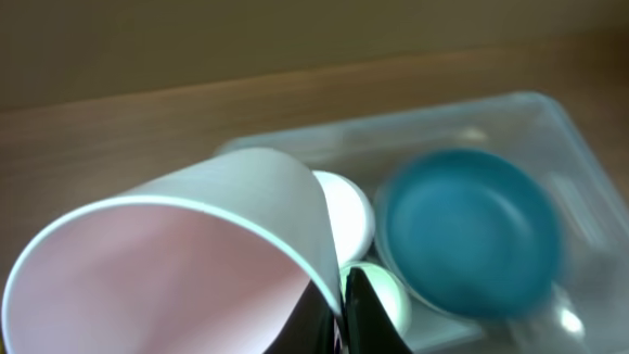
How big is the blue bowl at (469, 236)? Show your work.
Physical size ≈ 20.1 cm
Edges: (377, 234), (560, 234)
Size in pixels = 560 − 377 = 183 px
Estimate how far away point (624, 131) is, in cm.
54.2
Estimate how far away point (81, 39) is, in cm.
47.1
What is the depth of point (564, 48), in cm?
63.0
